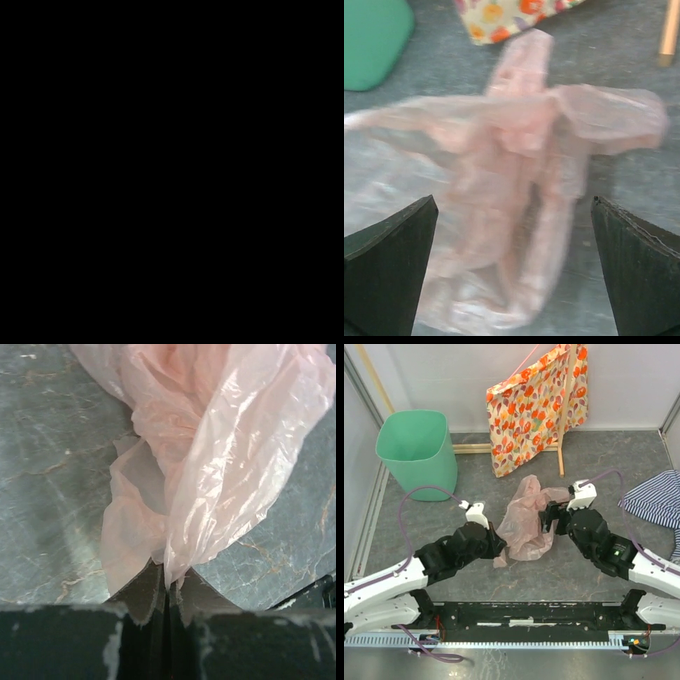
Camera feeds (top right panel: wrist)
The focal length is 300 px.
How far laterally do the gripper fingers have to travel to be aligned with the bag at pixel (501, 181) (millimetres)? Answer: 11 millimetres to the left
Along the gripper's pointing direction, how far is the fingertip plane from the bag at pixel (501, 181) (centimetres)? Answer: 6.9 centimetres
